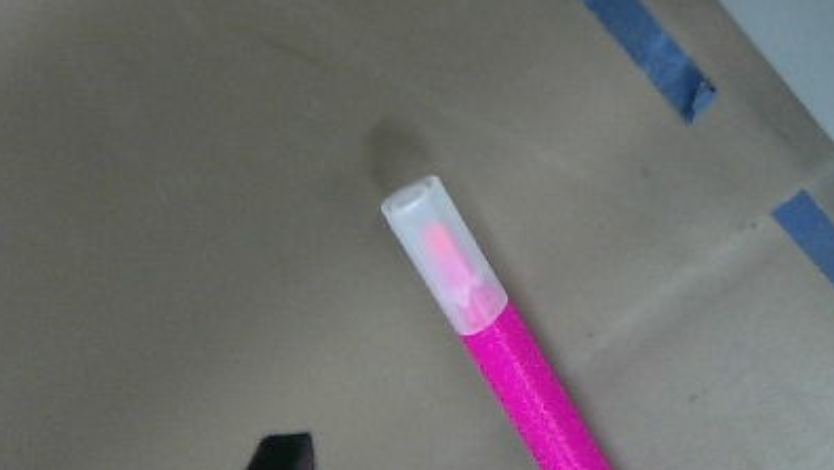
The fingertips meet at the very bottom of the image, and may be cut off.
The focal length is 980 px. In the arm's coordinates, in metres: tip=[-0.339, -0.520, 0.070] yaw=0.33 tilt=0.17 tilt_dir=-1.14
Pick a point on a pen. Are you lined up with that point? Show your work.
Pen: pixel (426, 222)
Going straight down, the gripper lands at: (578, 238)
Offset right in the picture ≈ -0.036 m
Offset up in the picture ≈ 0.008 m
Picture right, in the arm's axes = (cos(yaw), sin(yaw)) = (cos(0.33), sin(0.33)) = (0.946, 0.324)
Picture up, in the arm's axes = (-sin(yaw), cos(yaw)) = (-0.324, 0.946)
Move = offset right × picture right + offset up × picture up = -0.036 × (0.946, 0.324) + 0.008 × (-0.324, 0.946) = (-0.037, -0.004) m
Target = tip + move = (-0.339, -0.520) + (-0.037, -0.004) = (-0.376, -0.524) m
Length of the move = √((-0.037)² + (-0.004)²) = 0.037 m
Lined up (within 0.02 m)? 0.037 ≥ 0.02, so no
